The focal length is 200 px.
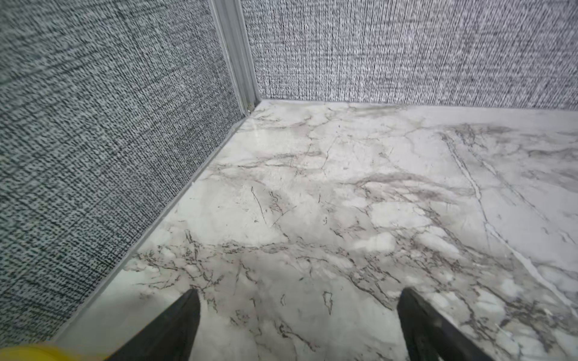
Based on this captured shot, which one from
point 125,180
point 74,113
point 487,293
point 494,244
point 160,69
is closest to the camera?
point 487,293

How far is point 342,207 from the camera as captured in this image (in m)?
0.23

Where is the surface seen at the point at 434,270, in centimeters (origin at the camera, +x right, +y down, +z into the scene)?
(12.0, 7.0, 17.4)

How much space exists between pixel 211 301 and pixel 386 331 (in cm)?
14.2

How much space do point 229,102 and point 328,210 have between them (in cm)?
33.8

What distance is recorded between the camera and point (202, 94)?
370mm

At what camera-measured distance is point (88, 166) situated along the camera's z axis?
22.9 centimetres

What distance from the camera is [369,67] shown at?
392 mm

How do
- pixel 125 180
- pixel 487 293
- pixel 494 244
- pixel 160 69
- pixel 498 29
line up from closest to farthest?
pixel 487 293, pixel 494 244, pixel 125 180, pixel 160 69, pixel 498 29

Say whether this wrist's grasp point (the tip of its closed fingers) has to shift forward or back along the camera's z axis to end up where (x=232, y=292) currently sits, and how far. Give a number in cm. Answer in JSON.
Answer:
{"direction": "forward", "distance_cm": 8.2}

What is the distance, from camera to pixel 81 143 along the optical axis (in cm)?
22.2

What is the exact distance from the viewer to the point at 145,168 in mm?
288

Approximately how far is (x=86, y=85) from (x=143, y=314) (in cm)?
23.4

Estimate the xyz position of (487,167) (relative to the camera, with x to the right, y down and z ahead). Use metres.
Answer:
(0.236, -0.019, 0.248)

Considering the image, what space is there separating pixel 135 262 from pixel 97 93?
185mm

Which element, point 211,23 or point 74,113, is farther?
point 211,23

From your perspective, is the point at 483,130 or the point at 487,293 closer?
the point at 487,293

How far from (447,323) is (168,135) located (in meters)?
0.37

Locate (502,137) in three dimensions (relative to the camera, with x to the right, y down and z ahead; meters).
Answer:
(0.289, -0.061, 0.282)

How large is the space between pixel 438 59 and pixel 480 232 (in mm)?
310

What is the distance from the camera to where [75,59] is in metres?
0.21

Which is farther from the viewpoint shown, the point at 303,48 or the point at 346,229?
the point at 303,48

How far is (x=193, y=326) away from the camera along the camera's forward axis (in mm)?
91

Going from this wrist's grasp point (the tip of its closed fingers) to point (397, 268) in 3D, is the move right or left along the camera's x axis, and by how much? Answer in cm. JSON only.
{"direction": "right", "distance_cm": 9.0}

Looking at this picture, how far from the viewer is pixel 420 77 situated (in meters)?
0.38

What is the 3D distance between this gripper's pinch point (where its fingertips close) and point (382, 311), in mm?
102

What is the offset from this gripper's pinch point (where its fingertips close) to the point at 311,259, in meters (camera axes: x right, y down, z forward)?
(0.015, 0.016, 0.095)
